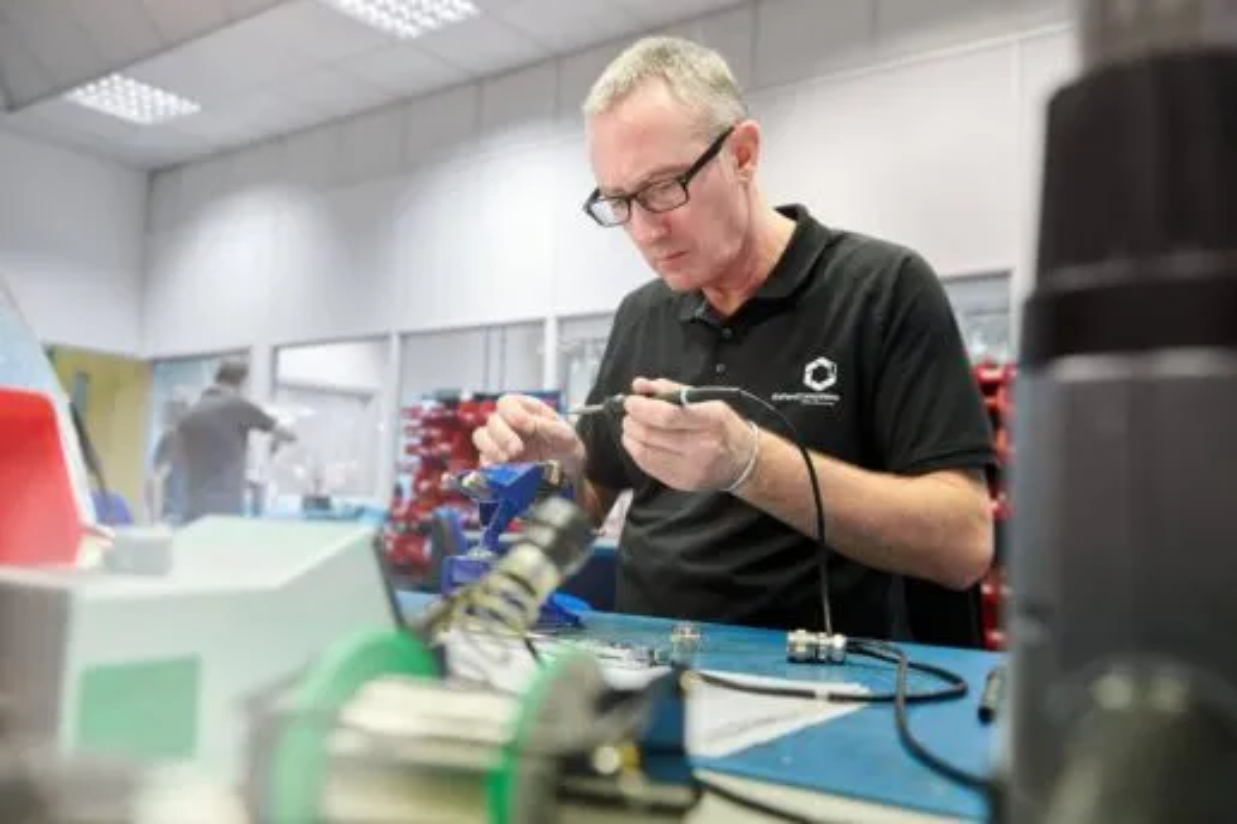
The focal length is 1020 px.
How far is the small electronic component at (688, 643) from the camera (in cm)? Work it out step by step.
Edges: (688, 621), (688, 666)
Actual size ~ 4.2 cm
Apparent size = 666 - 621 = 45 px
Depth = focal length * actual size / apparent size = 1020 * 4.2 / 45 = 95.2 cm
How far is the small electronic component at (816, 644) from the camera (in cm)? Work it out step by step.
Edges: (785, 645), (847, 647)
Actual size ~ 5.2 cm
Apparent size = sqrt((847 - 785)**2 + (647 - 645)**2) = 62 px
Depth = focal length * actual size / apparent size = 1020 * 5.2 / 62 = 85.5 cm
